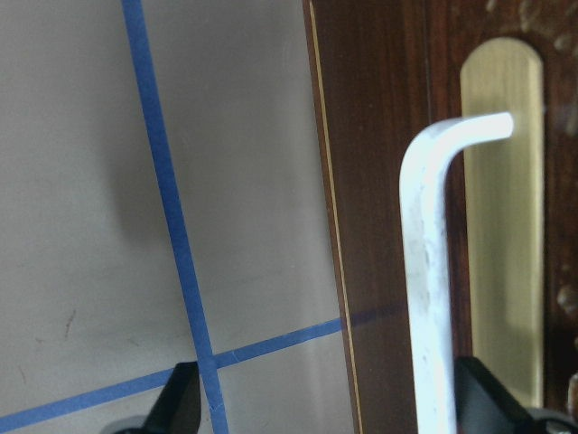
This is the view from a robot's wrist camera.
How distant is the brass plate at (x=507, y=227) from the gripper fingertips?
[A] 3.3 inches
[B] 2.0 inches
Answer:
[A]
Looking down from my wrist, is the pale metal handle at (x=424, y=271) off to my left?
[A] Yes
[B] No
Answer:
[B]
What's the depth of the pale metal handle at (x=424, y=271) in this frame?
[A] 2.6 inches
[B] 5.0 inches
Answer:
[B]
